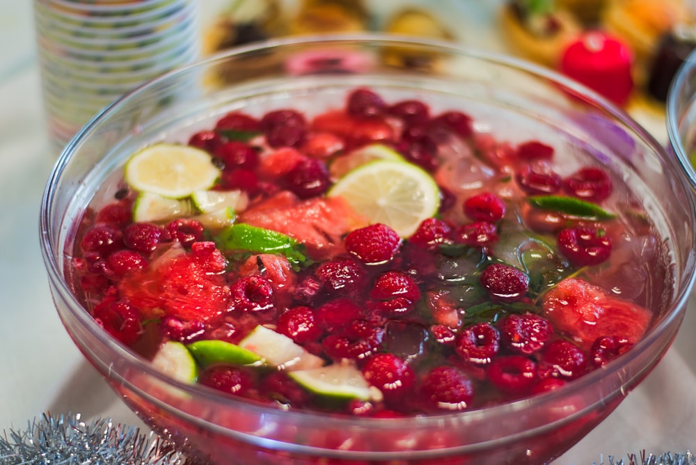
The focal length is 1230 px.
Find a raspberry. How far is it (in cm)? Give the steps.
Pixel: (373, 243)
Endpoints: (345, 244), (401, 242)
Apparent size = sqrt((401 - 345)**2 + (244 - 242)**2) = 56 px
Physical size ~ 2.2 cm
Distance from the camera = focal length * physical size / apparent size = 1230 * 2.2 / 56 = 48.3 cm
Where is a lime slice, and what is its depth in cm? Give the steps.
Pixel: (390, 193)
Endpoints: (335, 184), (438, 203)
Apparent size = sqrt((438 - 335)**2 + (203 - 184)**2) = 105 px
Physical size ~ 4.3 cm
Distance from the camera = focal length * physical size / apparent size = 1230 * 4.3 / 105 = 50.4 cm
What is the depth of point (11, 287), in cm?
54.6
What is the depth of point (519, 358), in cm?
43.8
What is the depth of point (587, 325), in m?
0.455
